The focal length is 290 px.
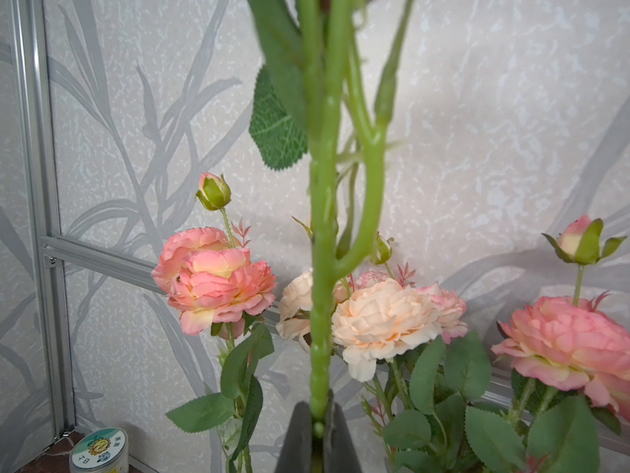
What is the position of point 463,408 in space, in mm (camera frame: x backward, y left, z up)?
(-222, -114, -123)

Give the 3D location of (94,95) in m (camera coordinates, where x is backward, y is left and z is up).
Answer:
(-0.495, 0.367, 0.217)

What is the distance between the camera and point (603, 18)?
26.3 centimetres

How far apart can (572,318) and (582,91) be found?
220 millimetres

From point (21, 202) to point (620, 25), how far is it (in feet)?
2.803

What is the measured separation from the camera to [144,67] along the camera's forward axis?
45.1 centimetres

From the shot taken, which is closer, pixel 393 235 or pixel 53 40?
pixel 393 235

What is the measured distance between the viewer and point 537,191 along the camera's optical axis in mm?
300

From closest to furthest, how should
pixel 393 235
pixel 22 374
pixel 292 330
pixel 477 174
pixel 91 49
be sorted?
pixel 292 330 < pixel 477 174 < pixel 393 235 < pixel 91 49 < pixel 22 374

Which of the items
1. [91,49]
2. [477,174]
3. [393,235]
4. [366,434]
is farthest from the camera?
[91,49]

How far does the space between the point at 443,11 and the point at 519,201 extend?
196 mm

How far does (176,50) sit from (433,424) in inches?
20.30

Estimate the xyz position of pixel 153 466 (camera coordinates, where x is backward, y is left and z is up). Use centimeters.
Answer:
(-57.6, 32.4, -43.1)

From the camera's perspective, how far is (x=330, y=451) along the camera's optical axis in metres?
0.070

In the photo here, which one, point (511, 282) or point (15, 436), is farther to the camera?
point (15, 436)

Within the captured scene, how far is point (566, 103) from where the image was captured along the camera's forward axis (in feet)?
0.923

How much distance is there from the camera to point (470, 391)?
23.7 cm

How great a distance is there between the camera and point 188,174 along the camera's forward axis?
1.486 feet

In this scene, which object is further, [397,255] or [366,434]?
[366,434]

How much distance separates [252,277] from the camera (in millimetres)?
212

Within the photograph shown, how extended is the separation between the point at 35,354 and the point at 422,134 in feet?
2.657

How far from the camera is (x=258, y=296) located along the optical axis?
0.208m
